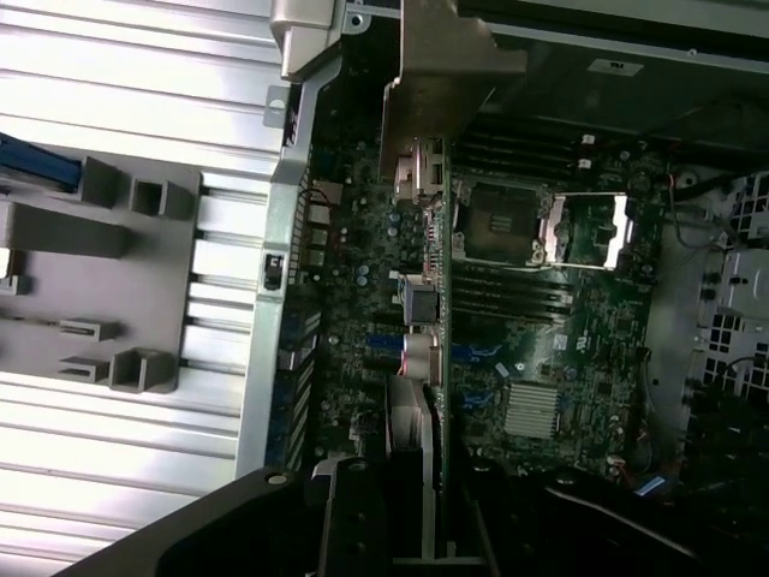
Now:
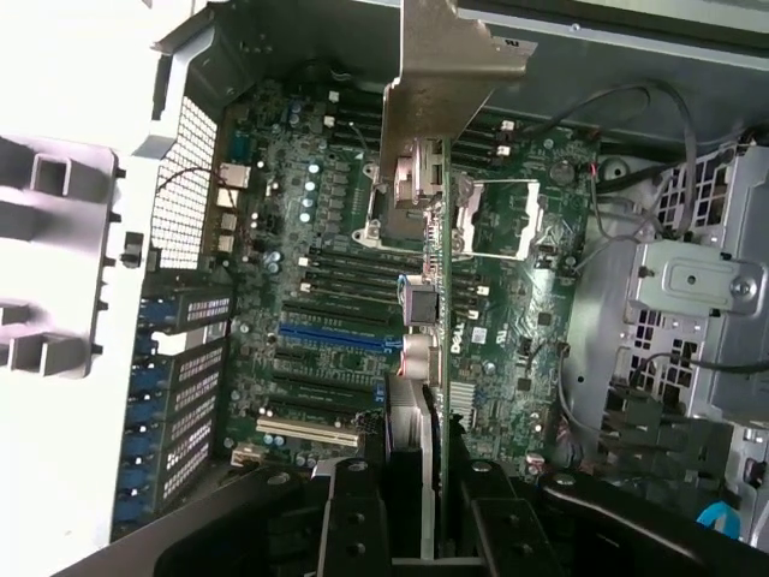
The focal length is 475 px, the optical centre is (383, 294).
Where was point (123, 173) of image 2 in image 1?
[206, 191]
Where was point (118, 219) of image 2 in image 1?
[202, 236]
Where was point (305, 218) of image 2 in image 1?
[393, 232]
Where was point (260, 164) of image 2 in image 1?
[348, 180]
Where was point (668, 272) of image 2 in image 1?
[760, 279]
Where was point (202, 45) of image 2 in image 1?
[330, 73]
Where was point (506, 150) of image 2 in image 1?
[587, 164]
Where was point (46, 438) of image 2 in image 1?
[136, 450]
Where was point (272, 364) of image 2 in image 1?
[360, 374]
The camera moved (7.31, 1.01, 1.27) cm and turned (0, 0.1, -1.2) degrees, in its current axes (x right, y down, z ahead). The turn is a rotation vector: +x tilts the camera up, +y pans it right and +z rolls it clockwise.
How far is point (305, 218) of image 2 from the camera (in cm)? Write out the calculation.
In image 1: (393, 232)
Lens distortion: small
Corrected for the turn = (393, 232) rotated by (0, -0.1, 1.2) degrees = (393, 232)
Shift in x = 393 - 305 = 88 px
Pixels from centre = 393 - 383 = 10 px
Depth = (focal length * move right - pixels from centre * move ahead) / shift = (475 * 7.31 - 10 * 1.27) / 88 = (3472.25 - 12.7) / 88 = 3459.55 / 88 = 39.3 cm
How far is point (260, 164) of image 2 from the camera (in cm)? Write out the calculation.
In image 1: (348, 180)
Lens distortion: small
Corrected for the turn = (348, 180) rotated by (0, -0.1, 1.2) degrees = (350, 179)
Shift in x = 350 - 260 = 90 px
Pixels from centre = 350 - 383 = -33 px
Depth = (focal length * move right - pixels from centre * move ahead) / shift = (475 * 7.31 - (-33) * 1.27) / 90 = (3472.25 - (-41.91)) / 90 = 3514.16 / 90 = 39.0 cm
